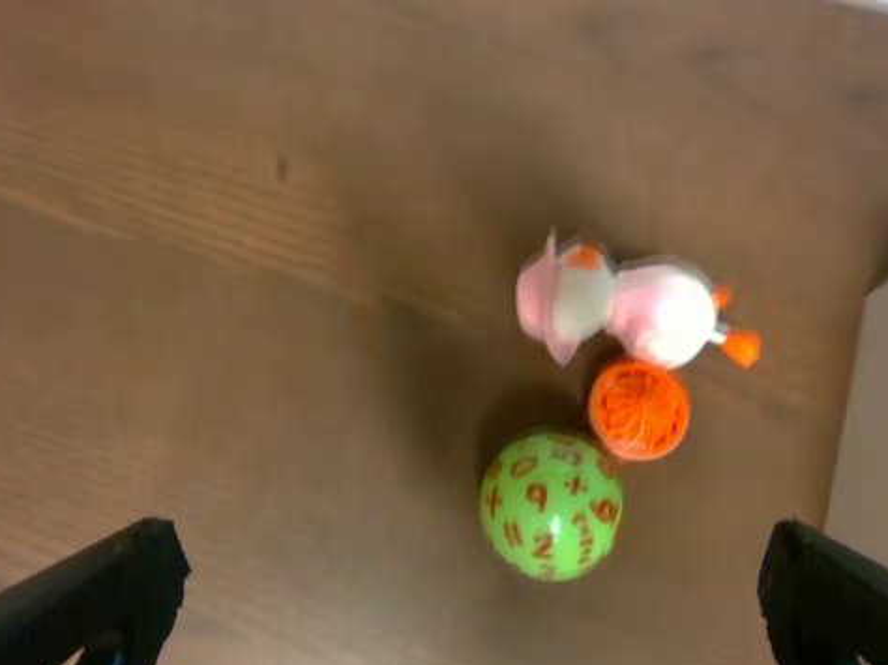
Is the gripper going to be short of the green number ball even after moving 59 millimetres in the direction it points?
yes
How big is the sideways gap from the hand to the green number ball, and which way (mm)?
right: 38 millimetres
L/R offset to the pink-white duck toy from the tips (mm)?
right: 97 millimetres
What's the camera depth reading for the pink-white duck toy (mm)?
about 310 millimetres
